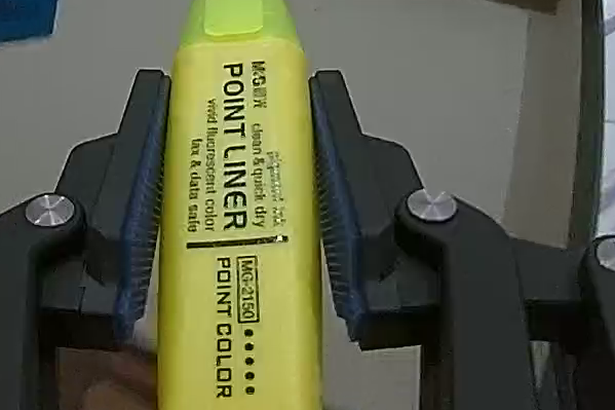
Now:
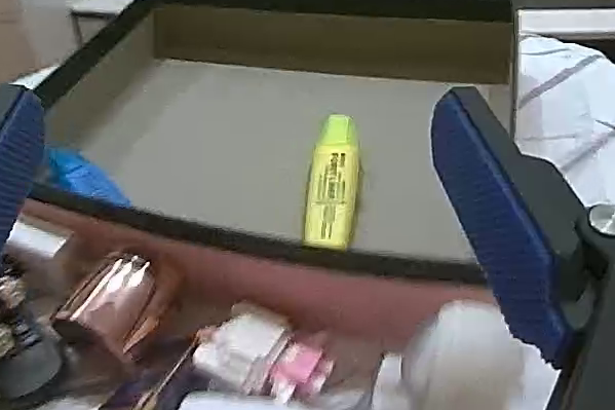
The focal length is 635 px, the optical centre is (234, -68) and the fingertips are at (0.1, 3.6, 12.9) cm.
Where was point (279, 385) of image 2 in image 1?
out of view
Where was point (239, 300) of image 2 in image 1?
[99, 381]
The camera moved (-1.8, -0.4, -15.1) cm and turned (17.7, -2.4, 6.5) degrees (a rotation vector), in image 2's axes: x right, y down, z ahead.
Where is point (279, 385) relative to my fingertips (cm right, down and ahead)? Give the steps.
Same point in image 1: out of view, so can't triangulate
Depth ~ 20.2 cm
Right of the camera ~ 1.8 cm
Down from the camera ~ 17.8 cm
From the fingertips = (right, down, depth) - fingertips = (1.8, 17.8, 20.2) - (0.1, 3.6, 12.9) = (1.7, 14.2, 7.3) cm
Between the fingers? no
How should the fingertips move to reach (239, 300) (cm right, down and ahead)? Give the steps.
Same point in image 1: (99, 381)
Lens distortion: large, but it has little effect on this depth
Without the rotation = (99, 381) rotated by (-17.7, 2.4, -6.5) degrees = (167, 785)
Shift in y = 785 - 300 = 485 px
Pixels from centre = 785 - (-68) = 853 px
Depth = (focal length * move down - pixels from centre * move ahead) / shift = (635 * (-0.4) - 853 * (-15.1)) / 485 = (-254 - (-12880.3)) / 485 = 12626.3 / 485 = 26.0 cm
Right of the camera ~ 0.3 cm
Down from the camera ~ 17.1 cm
From the fingertips = (right, down, depth) - fingertips = (0.3, 17.1, 26.0) - (0.1, 3.6, 12.9) = (0.2, 13.5, 13.1) cm
Between the fingers? no
